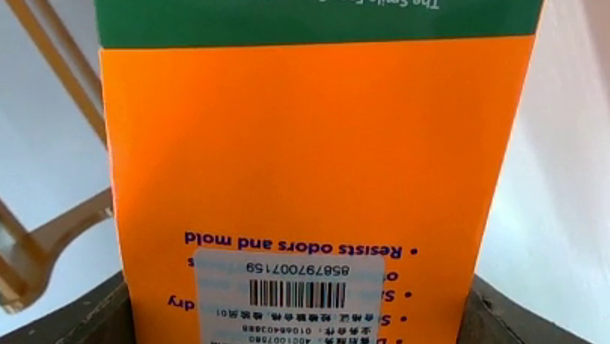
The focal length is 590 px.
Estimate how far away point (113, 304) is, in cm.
10.4
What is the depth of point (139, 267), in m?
0.100
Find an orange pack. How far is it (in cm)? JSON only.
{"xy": [317, 58], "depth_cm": 7.9}
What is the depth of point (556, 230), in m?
0.224
